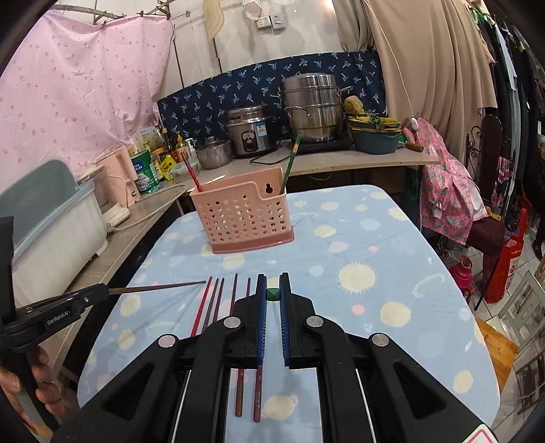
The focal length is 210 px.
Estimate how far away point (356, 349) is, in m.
0.061
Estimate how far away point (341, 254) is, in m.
0.377
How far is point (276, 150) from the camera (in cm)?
107.4
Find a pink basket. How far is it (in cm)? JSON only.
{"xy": [244, 218], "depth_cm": 41.4}
